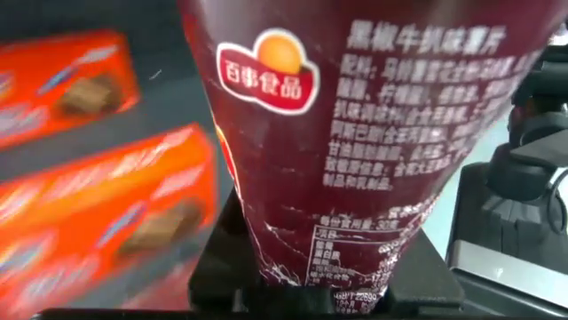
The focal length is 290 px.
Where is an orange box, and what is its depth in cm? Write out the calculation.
Location: (67, 81)
Edge pixels: (50, 38), (71, 127)
Size in pixels = √((71 − 50)² + (127 − 38)²) = 91 px
Physical size ≈ 10.7 cm
Depth = focal length × physical size ÷ size in pixels = 290 × 10.7 ÷ 91 = 34.1 cm
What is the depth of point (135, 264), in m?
0.251
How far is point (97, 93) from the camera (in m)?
0.366
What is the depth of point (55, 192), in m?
0.171
